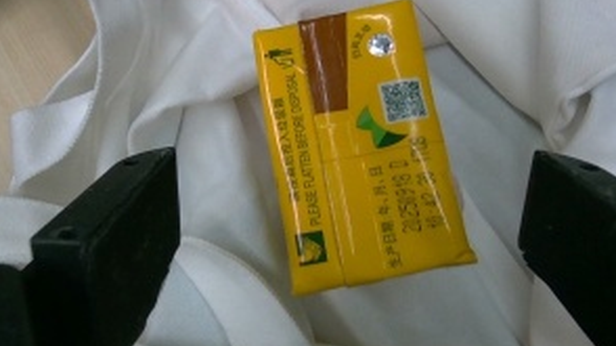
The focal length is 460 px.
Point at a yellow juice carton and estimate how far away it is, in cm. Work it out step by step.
Pixel: (353, 131)
Edge pixels: (334, 15), (385, 277)
Size in the image = sqrt((385 - 334)**2 + (277 - 15)**2) = 267 px
True size ~ 6.2 cm
Depth = focal length * true size / size in the image = 460 * 6.2 / 267 = 10.7 cm
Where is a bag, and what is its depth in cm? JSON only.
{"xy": [587, 53], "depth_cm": 16.3}
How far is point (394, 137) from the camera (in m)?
0.10
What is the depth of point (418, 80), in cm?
10.5
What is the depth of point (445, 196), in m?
0.10
